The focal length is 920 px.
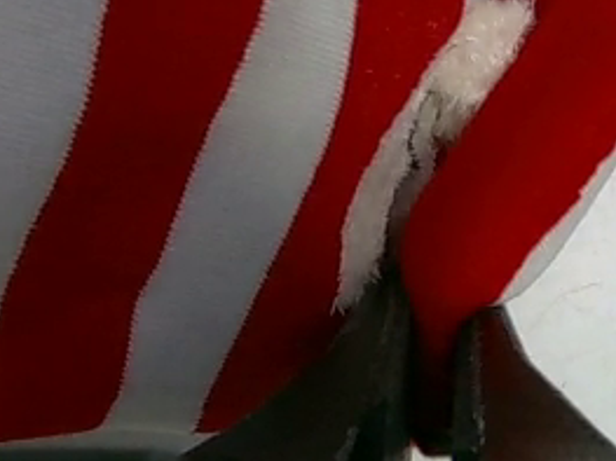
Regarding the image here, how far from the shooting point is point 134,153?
11.1 cm

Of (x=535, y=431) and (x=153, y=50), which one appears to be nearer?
(x=535, y=431)

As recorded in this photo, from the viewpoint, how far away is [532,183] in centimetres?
12.9

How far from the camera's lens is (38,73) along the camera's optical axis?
0.332 ft

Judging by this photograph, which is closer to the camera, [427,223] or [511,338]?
[511,338]

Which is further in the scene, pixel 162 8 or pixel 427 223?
pixel 427 223

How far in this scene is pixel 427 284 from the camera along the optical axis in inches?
5.20

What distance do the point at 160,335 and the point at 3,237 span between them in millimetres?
25

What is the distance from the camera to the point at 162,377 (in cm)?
12.6

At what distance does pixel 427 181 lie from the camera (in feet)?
0.45

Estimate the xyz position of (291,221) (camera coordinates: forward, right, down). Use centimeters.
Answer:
(12.4, -0.2, -0.1)

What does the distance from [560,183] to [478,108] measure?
16 millimetres

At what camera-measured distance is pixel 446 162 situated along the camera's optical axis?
0.13 metres

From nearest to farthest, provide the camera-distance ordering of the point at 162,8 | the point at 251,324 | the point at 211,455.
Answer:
1. the point at 211,455
2. the point at 162,8
3. the point at 251,324

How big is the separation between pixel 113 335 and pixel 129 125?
28 mm

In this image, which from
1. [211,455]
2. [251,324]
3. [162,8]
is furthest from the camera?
[251,324]

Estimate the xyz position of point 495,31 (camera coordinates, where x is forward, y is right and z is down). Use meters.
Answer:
(0.130, 0.027, -0.029)

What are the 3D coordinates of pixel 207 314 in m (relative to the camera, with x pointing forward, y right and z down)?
(0.125, -0.013, 0.011)

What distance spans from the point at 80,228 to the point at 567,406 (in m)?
0.06

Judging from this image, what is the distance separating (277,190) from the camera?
121 mm

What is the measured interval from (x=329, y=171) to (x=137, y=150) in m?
0.03

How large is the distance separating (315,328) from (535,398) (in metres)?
0.05

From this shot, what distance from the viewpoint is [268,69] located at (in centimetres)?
11.2
